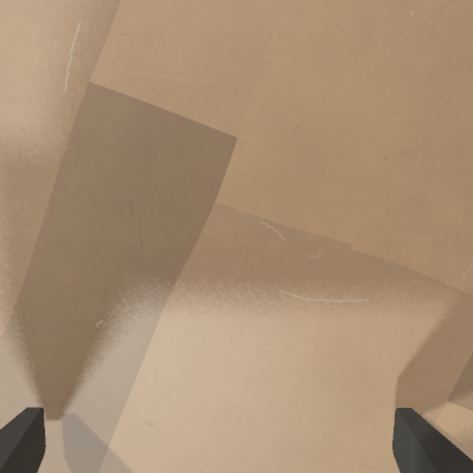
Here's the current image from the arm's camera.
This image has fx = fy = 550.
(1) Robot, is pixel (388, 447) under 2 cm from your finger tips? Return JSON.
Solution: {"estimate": false}
